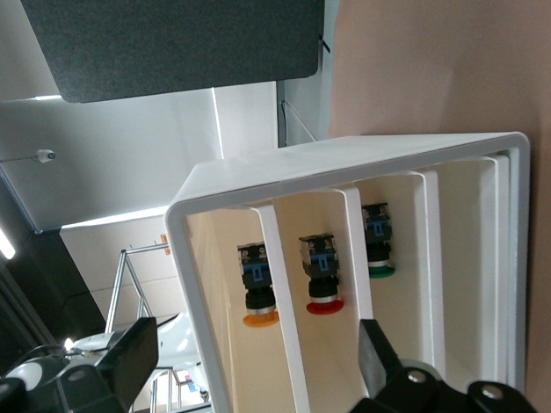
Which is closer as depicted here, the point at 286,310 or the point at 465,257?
the point at 286,310

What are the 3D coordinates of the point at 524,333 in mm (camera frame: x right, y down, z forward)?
(233, 119, 312)

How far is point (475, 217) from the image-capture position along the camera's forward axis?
316mm

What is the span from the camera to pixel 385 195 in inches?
13.91

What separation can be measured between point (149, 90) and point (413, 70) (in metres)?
2.54

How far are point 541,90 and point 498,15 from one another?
0.08 metres

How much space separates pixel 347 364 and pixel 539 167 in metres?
0.26

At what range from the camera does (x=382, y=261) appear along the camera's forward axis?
357 mm

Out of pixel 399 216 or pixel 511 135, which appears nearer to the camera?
pixel 511 135

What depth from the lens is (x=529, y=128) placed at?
27.9 centimetres

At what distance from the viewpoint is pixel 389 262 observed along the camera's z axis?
362mm

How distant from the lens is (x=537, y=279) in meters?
0.29

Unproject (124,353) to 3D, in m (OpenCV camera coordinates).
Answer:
(-0.054, 0.052, 0.120)

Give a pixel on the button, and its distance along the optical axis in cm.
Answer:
[260,293], 32.6 cm

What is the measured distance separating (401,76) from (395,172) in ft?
0.83

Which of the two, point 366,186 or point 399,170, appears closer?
point 399,170

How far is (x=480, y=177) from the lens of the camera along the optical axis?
298 millimetres

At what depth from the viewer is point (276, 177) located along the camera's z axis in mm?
253
